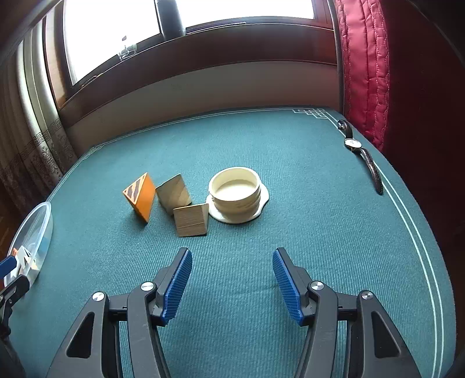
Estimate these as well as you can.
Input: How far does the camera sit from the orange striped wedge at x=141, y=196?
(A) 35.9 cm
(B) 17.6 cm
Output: (B)
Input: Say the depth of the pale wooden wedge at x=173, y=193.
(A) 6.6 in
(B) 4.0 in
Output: (A)
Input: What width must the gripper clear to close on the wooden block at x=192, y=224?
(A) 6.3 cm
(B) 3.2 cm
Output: (B)
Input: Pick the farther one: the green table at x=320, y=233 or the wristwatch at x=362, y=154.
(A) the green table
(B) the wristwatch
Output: (B)
